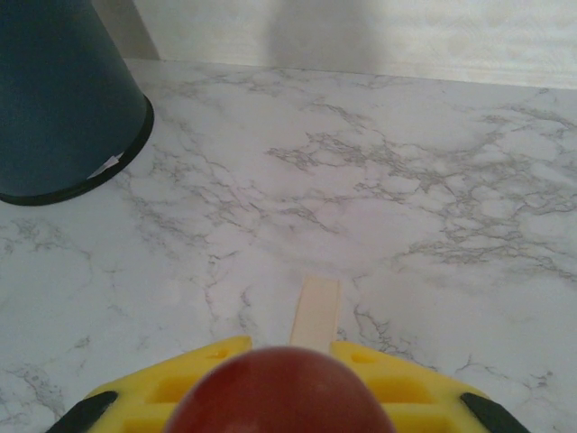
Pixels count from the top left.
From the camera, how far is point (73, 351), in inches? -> Around 12.4 inches.
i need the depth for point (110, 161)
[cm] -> Around 42.6 centimetres.
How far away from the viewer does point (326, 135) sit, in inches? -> Around 16.9 inches.
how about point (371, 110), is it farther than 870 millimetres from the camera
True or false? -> False.
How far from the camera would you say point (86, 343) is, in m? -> Around 0.317 metres.
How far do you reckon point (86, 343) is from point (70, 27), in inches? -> Around 11.9 inches.
